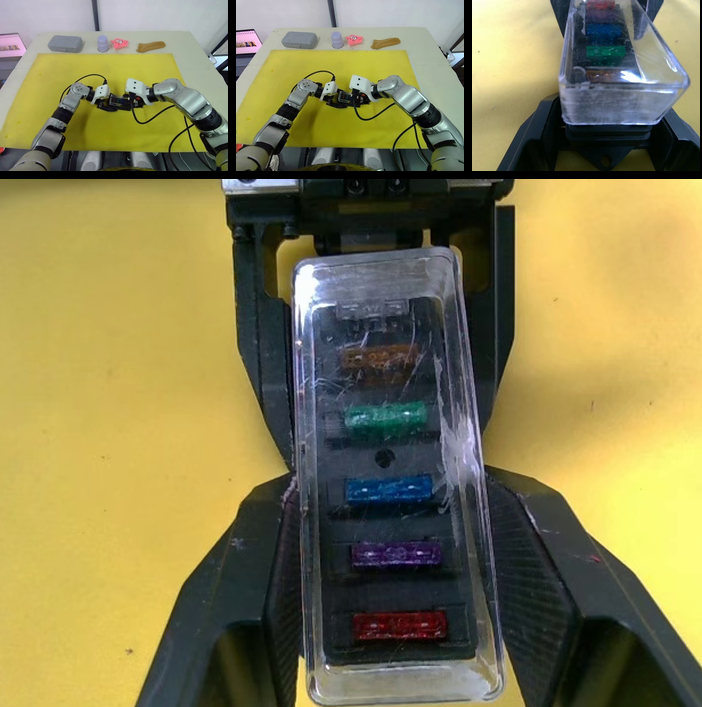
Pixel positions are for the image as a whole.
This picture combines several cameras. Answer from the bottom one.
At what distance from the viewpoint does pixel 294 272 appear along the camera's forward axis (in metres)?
0.10

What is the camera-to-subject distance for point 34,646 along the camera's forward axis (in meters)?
0.12

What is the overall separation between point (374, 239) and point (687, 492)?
12.1 centimetres

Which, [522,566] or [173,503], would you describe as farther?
[173,503]

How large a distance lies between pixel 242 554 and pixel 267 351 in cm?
6.9

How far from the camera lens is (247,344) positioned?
0.12 metres

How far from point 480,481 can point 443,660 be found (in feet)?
0.12

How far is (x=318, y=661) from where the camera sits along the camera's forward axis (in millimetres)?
89

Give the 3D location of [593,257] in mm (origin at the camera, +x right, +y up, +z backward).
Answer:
(85, 65, -156)

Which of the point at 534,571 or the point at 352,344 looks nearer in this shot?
the point at 534,571

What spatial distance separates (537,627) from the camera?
0.220ft

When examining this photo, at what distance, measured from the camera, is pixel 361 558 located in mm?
90

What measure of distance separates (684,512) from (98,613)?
6.76 inches

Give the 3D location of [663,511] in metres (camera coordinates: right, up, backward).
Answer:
(0.092, -0.020, -0.130)

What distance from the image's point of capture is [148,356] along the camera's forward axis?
146 millimetres

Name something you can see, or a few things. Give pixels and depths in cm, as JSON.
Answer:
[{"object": "fuse box", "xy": [396, 513], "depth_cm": 9.5}]

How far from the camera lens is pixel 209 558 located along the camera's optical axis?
0.07 metres

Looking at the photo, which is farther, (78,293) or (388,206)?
(78,293)
